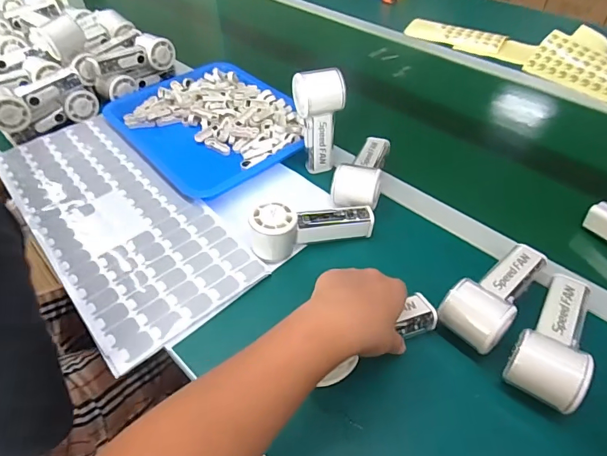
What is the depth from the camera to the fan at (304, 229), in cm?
52.9
